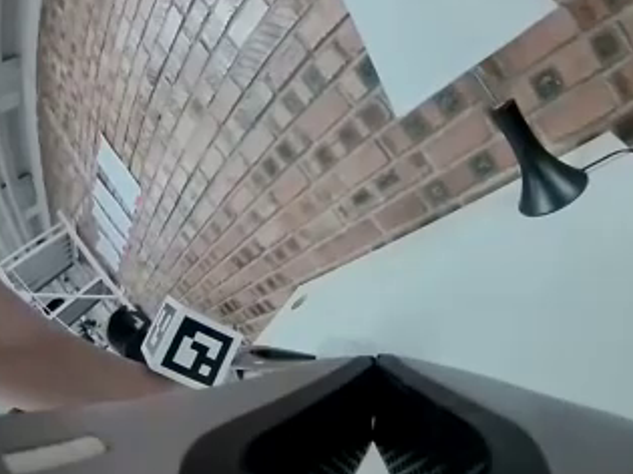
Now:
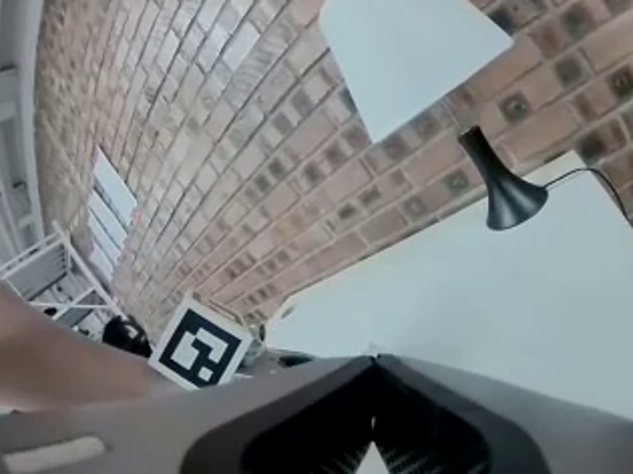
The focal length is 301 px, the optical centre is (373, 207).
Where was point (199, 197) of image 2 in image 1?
[205, 183]
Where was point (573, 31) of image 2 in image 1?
[611, 2]
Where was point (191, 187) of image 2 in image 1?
[196, 173]
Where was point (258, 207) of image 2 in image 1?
[266, 193]
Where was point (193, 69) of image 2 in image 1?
[197, 47]
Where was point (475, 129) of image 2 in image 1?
[510, 103]
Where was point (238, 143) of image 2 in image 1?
[244, 124]
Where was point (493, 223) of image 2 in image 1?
[526, 209]
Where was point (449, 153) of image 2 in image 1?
[474, 133]
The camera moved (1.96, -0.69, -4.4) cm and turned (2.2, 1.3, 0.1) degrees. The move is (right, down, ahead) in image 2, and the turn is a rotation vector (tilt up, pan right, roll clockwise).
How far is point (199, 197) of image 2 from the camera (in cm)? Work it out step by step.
In image 1: (205, 183)
Lens distortion: too large to triangulate
Depth by eye ≈ 82.9 cm
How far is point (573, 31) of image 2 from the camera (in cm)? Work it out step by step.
In image 1: (611, 2)
Lens distortion: too large to triangulate
Depth by eye ≈ 36.3 cm
